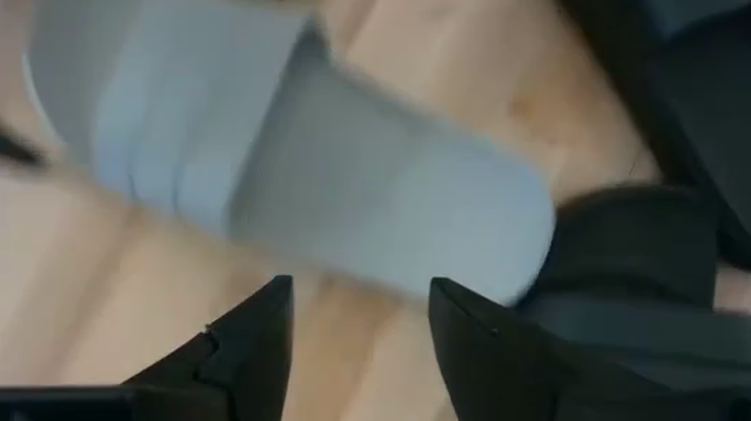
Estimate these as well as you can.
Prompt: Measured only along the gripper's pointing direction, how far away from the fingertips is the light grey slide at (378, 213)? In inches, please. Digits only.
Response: 3.4

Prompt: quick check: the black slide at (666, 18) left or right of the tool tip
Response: right

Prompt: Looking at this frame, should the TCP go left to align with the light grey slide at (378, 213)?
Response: nope

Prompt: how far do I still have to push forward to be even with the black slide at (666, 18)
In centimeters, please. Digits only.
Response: 9.4

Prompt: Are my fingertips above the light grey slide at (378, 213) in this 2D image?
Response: nope

